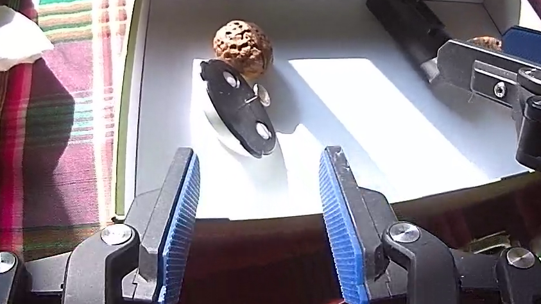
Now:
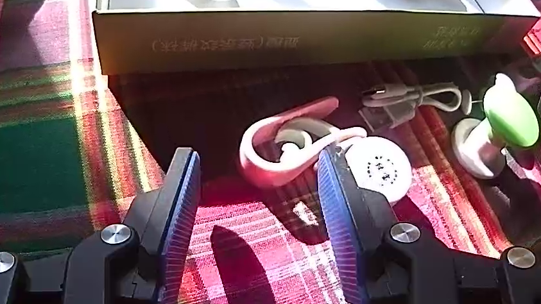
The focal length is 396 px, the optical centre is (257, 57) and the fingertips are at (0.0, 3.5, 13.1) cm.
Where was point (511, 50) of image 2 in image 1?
out of view
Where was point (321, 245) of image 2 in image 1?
out of view
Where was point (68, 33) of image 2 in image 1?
[96, 187]
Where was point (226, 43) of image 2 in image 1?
[263, 232]
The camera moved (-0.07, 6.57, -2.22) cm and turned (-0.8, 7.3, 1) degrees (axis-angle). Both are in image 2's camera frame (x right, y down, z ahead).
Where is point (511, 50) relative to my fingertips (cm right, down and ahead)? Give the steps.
In image 1: out of view, so can't triangulate
Depth ≈ 21.3 cm
Right of the camera ≈ 16.1 cm
Down from the camera ≈ -0.5 cm
Offset = (right, down, depth) - fingertips = (16.1, -0.5, 21.3) - (0.0, 3.5, 13.1) = (16.1, -4.0, 8.2) cm
If I closed now, would that point be between the fingertips? no
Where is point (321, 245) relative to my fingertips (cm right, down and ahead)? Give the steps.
In image 1: out of view, so can't triangulate
Depth ≈ 12.8 cm
Right of the camera ≈ 2.3 cm
Down from the camera ≈ 6.7 cm
Offset = (right, down, depth) - fingertips = (2.3, 6.7, 12.8) - (0.0, 3.5, 13.1) = (2.3, 3.2, -0.3) cm
If I closed now, would that point be between the fingertips? no
